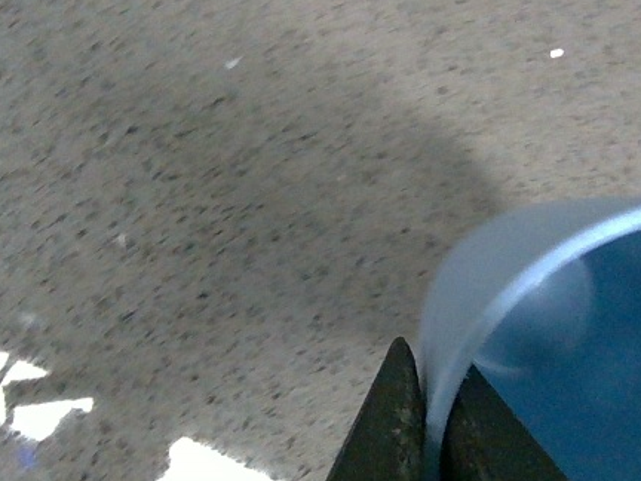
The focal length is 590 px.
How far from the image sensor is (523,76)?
0.219 meters

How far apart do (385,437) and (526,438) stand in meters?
0.018

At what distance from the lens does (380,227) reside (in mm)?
199

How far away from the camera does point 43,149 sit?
0.565ft

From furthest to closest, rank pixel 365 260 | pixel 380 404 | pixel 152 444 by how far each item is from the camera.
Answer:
pixel 365 260 > pixel 152 444 > pixel 380 404

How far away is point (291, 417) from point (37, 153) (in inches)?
4.22

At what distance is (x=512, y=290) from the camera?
0.073m

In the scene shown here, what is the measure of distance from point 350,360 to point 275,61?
0.326 feet

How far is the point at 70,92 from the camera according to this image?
17.5 cm

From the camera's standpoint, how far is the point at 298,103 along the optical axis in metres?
0.194

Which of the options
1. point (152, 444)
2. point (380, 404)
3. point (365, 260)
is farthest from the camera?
point (365, 260)

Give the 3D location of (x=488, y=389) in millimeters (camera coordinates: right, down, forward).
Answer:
(24, 22, 83)

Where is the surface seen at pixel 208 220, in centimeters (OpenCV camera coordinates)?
(-3.4, -0.6, 18.3)

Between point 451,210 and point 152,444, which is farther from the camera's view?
point 451,210

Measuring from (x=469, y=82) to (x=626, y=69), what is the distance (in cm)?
7.5

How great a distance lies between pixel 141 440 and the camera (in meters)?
0.174

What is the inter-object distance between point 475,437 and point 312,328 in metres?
0.119

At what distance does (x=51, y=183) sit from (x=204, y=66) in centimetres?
5.7

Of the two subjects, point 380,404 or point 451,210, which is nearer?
point 380,404

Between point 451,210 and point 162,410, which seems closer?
point 162,410

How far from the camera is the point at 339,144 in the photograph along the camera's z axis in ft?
0.645

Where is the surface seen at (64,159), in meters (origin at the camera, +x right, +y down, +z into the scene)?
(-0.072, -0.023, 0.173)

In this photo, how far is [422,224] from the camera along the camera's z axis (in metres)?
0.203
